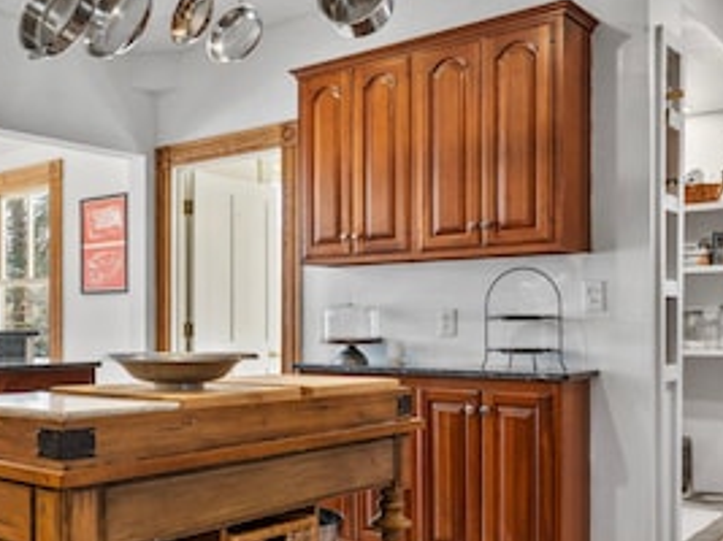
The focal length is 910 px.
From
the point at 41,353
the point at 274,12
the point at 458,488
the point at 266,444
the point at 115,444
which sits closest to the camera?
the point at 115,444

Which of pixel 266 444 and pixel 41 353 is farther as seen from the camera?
pixel 41 353

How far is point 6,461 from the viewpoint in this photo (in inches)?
68.8

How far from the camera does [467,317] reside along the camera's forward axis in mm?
4199

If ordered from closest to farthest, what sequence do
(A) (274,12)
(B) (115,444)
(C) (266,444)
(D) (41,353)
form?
(B) (115,444), (C) (266,444), (A) (274,12), (D) (41,353)

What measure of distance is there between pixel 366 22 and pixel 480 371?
165 cm

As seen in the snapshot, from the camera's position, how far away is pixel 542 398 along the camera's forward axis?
11.8 ft

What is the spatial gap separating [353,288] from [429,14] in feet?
4.22

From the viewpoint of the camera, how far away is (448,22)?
423 centimetres

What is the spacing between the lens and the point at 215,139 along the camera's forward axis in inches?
196

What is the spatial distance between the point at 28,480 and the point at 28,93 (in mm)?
3256

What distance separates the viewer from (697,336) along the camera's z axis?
6.22 m

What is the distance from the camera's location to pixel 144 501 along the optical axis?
1815 mm

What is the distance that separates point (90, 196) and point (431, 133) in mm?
2642

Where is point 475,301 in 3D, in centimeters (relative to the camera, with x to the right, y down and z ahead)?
(47, 14, 419)

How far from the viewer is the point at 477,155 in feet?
12.7

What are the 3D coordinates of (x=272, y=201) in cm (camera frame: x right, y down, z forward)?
(-59, -45, 596)

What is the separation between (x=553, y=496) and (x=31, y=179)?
4391 mm

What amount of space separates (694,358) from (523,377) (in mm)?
3020

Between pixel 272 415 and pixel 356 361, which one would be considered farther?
pixel 356 361

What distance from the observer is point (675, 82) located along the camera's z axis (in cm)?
427

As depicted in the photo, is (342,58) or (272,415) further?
(342,58)

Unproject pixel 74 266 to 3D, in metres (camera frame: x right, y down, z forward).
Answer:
(-1.86, -0.03, 5.69)
